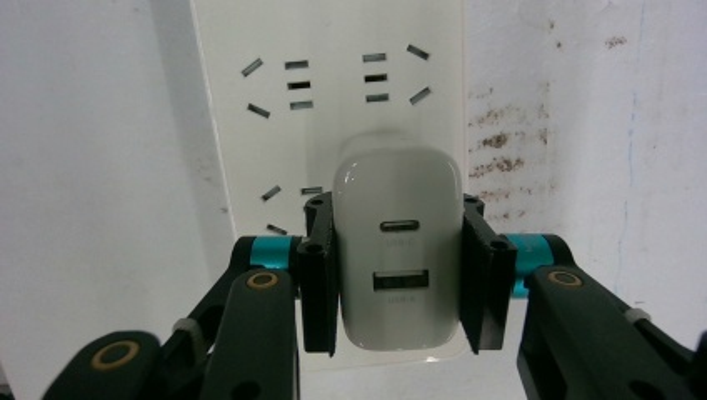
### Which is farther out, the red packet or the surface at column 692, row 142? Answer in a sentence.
This photo doesn't show any red packet.

### From this vantage point, how far off is the white charger? Report lengths in inches. Answer in a sentence.
The white charger sits about 3.3 in away.

### Can you tell how far the surface at column 119, row 97 is from the camera? Report lengths in inches. Tell me briefly.
Looks like 5.7 in.

### How far is it from the surface at column 564, row 162 over to the surface at column 612, row 179? Report lengths in inches. Answer in a sentence.
The distance is about 1.0 in.

